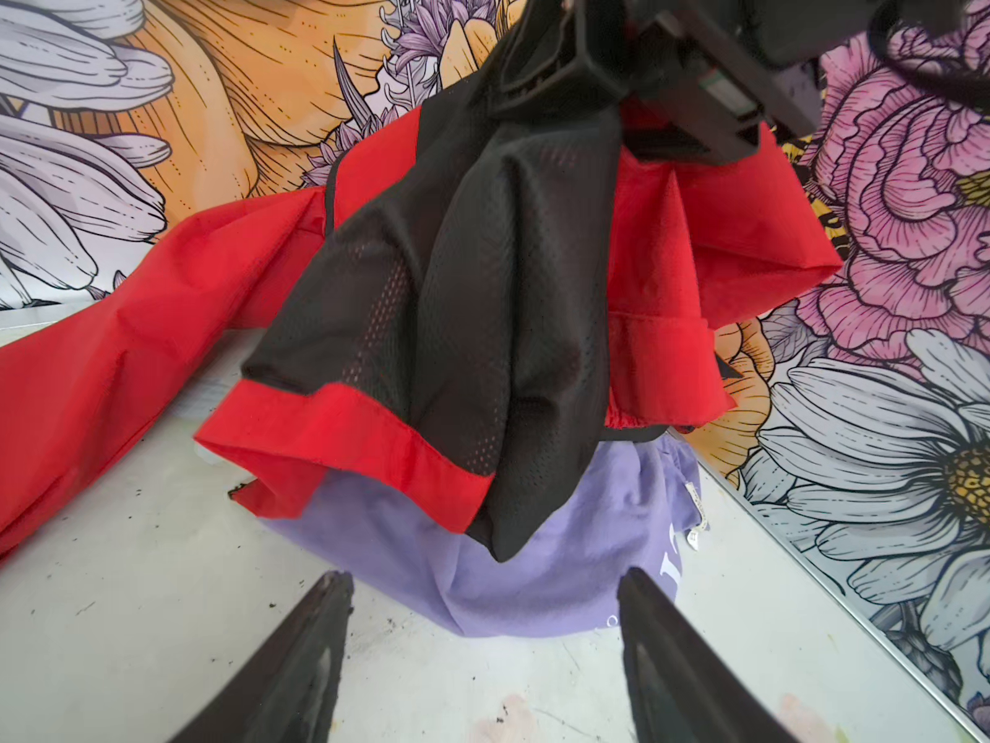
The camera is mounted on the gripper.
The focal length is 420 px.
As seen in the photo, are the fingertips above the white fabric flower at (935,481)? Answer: no
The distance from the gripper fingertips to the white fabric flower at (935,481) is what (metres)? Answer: 0.448 m
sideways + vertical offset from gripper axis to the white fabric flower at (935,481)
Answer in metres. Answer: 0.372 m right, 0.150 m down
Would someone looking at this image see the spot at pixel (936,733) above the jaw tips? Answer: no
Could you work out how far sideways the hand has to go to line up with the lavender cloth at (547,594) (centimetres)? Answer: 4.1 cm right
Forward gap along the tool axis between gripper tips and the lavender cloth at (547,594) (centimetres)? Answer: 10.9 cm
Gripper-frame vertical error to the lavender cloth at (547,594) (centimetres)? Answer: 15.2 cm down
